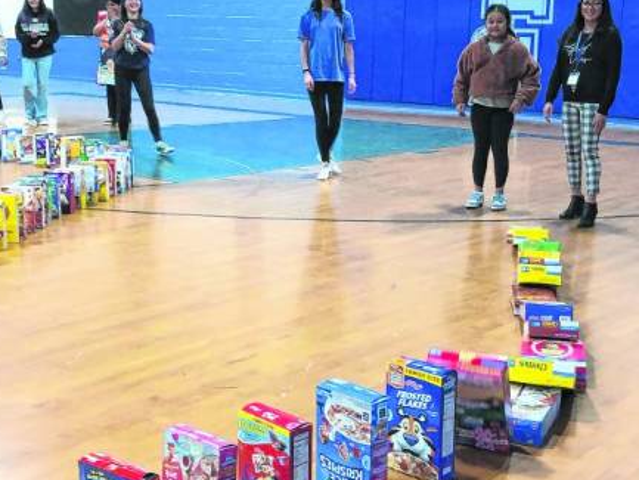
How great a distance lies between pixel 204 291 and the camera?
4870mm

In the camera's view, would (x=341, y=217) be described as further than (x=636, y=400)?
Yes

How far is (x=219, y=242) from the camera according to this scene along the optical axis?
592 cm

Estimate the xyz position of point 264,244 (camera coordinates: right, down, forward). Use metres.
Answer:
(-0.32, 0.03, 5.92)

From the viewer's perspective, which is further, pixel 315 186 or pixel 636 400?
pixel 315 186

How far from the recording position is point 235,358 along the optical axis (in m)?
3.93

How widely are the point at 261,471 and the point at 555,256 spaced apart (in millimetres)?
2851

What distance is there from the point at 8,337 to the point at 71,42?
1677 cm

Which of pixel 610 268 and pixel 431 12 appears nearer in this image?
pixel 610 268

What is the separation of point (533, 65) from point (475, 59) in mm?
397

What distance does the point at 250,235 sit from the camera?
6144 mm

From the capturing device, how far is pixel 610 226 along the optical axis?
6.69 metres

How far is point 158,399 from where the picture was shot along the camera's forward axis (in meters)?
3.48

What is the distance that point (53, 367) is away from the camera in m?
3.79

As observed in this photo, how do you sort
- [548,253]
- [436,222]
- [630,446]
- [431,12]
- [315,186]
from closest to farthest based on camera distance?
1. [630,446]
2. [548,253]
3. [436,222]
4. [315,186]
5. [431,12]

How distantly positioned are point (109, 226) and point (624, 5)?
29.5ft

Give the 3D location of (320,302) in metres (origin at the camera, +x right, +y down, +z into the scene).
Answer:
(0.01, 0.29, 4.72)

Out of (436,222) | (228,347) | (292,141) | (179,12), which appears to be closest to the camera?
(228,347)

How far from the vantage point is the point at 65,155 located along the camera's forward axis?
26.2 ft

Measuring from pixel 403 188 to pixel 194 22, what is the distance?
433 inches

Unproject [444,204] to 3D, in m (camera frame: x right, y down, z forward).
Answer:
(0.93, -0.26, 7.38)

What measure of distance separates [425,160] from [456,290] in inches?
195

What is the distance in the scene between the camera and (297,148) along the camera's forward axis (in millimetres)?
10460
